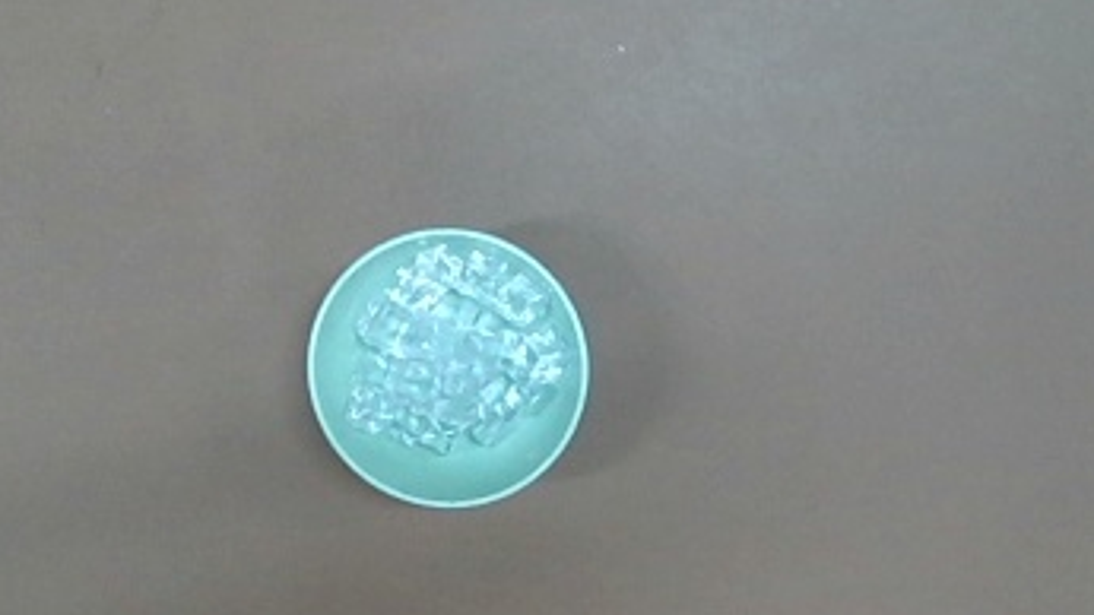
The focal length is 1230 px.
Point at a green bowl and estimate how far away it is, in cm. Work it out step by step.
Position in the image: (467, 477)
Edges: (309, 367), (588, 367)
Apparent size = 588 - 309 = 279 px
Physical size ≈ 13.7 cm
Depth = focal length * physical size / apparent size = 1230 * 13.7 / 279 = 60.4 cm
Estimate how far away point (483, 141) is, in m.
0.618
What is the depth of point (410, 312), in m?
0.606
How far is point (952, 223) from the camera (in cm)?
61.5
